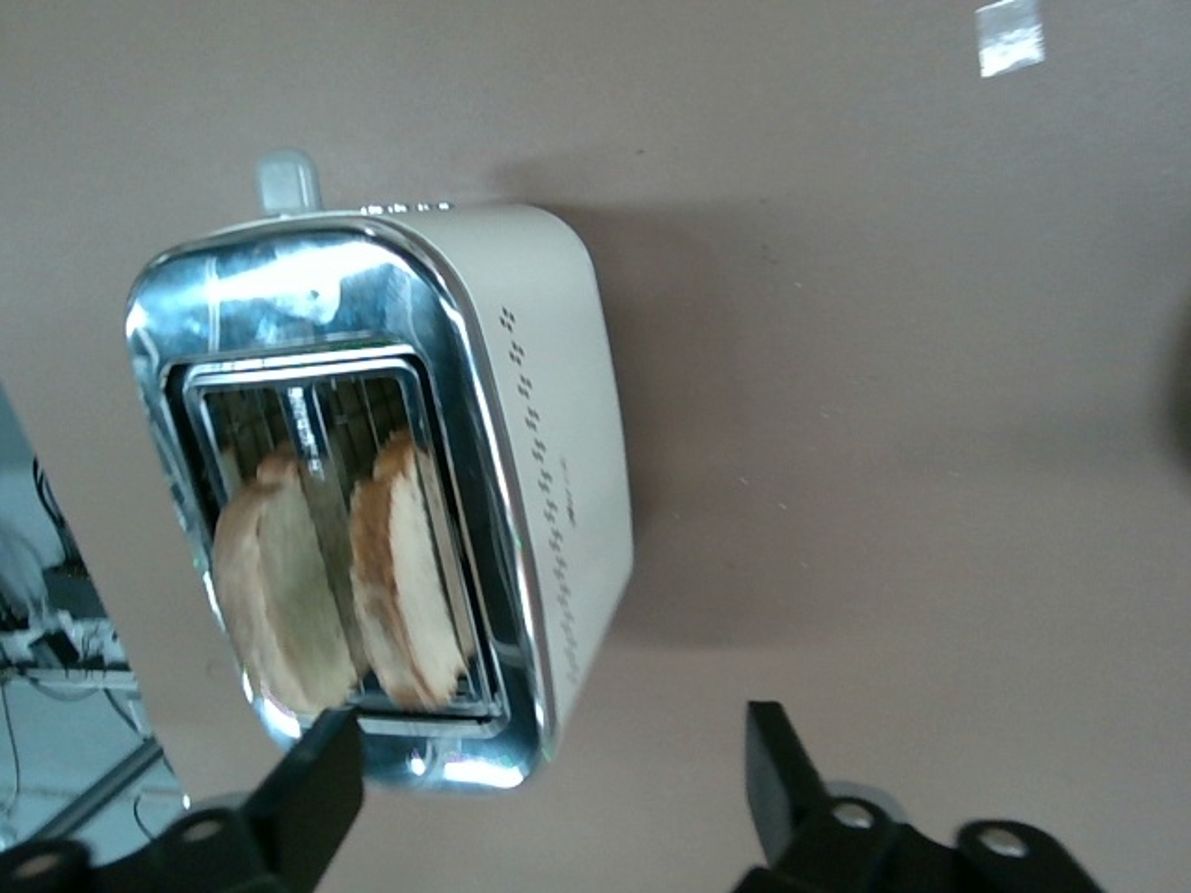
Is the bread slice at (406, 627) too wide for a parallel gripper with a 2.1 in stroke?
No.

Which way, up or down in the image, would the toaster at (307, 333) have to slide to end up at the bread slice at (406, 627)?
down

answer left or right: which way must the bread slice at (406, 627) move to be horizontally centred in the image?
right

